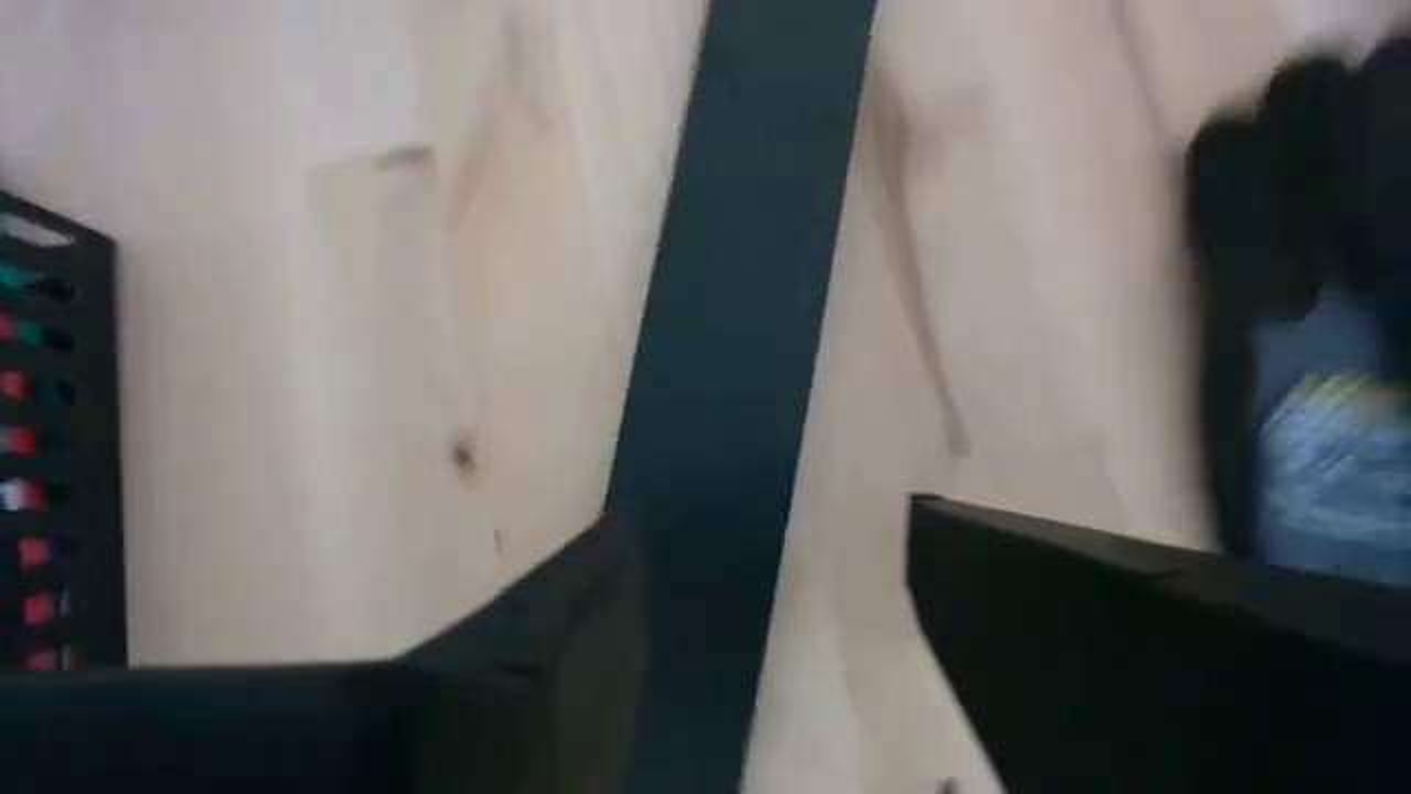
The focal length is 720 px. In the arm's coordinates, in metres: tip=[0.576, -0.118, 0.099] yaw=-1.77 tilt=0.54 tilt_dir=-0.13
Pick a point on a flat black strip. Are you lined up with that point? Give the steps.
Flat black strip: at (750, 287)
Where the gripper would land: (758, 528)
Gap right in the image ~ -0.001 m
Gap up in the image ~ 0.068 m
Image right, in the arm's axes = (cos(yaw), sin(yaw)) = (cos(-1.77), sin(-1.77)) = (-0.198, -0.980)
Image up, in the arm's axes = (-sin(yaw), cos(yaw)) = (0.980, -0.198)
Move = gap right * image right + gap up * image up = -0.001 * (-0.198, -0.980) + 0.068 * (0.980, -0.198) = (0.067, -0.012) m
New position = tip + move = (0.576, -0.118) + (0.067, -0.012) = (0.643, -0.130) m
Length of the move = sqrt(0.067**2 + (-0.012)**2) = 0.068 m
Lined up (within 0.02 m)? 0.068 >= 0.02, so no
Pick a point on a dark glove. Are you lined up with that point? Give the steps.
Dark glove: at (1224, 265)
Where the gripper would land: (758, 528)
Gap right in the image ~ 0.131 m
Gap up in the image ~ 0.071 m
Image right, in the arm's axes = (cos(yaw), sin(yaw)) = (cos(-1.77), sin(-1.77)) = (-0.198, -0.980)
Image up, in the arm's axes = (-sin(yaw), cos(yaw)) = (0.980, -0.198)
Move = gap right * image right + gap up * image up = 0.131 * (-0.198, -0.980) + 0.071 * (0.980, -0.198) = (0.044, -0.142) m
New position = tip + move = (0.576, -0.118) + (0.044, -0.142) = (0.620, -0.260) m
Length of the move = sqrt(0.044**2 + (-0.142)**2) = 0.149 m
Lined up (within 0.02 m)? 0.149 >= 0.02, so no
